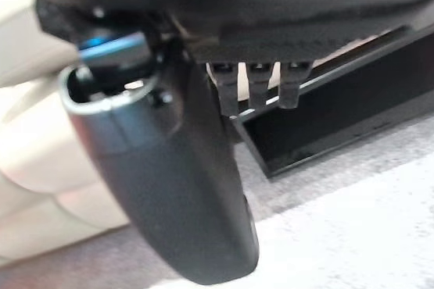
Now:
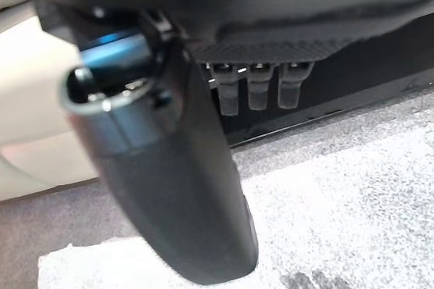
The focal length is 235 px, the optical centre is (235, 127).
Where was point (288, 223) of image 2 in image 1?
[352, 254]
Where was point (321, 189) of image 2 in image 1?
[383, 211]
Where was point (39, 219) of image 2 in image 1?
[88, 264]
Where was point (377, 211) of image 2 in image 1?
out of view
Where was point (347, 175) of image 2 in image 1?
[411, 192]
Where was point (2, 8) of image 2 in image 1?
[58, 65]
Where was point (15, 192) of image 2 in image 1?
[67, 238]
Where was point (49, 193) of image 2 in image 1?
[97, 237]
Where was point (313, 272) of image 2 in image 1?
out of view
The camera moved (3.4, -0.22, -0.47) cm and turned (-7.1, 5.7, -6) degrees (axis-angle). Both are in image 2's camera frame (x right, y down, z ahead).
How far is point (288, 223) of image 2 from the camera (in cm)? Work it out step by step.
Match in image 1: (352, 254)
Lens distortion: small
Corrected for the turn = (352, 254) rotated by (7.1, -5.7, 6) degrees = (308, 224)
Disparity in x = 308 − 288 = 20 px
Pixels from centre = 308 − 235 = 73 px
Depth = (focal length × move right − pixels from centre × move ahead) / disparity = (235 × 3.4 − 73 × (-0.47)) / 20 = (799 − (-34.31)) / 20 = 833.31 / 20 = 41.7 cm
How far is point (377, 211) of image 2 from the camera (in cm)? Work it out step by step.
Match in image 1: out of view, so can't triangulate
Depth by eye ≈ 38.4 cm
